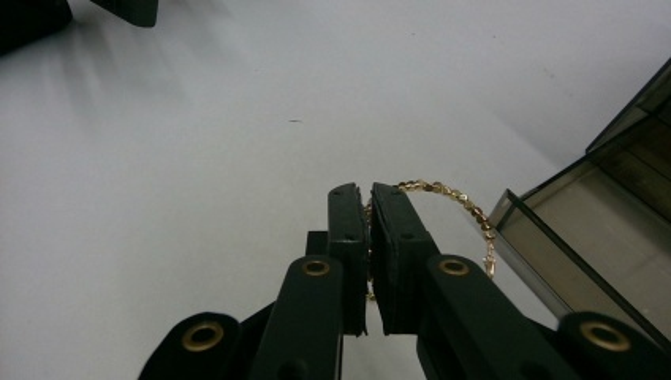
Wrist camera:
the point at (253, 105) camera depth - 0.221 meters
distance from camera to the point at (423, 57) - 0.231 meters
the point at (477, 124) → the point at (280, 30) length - 0.163 meters
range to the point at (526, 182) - 0.174 meters
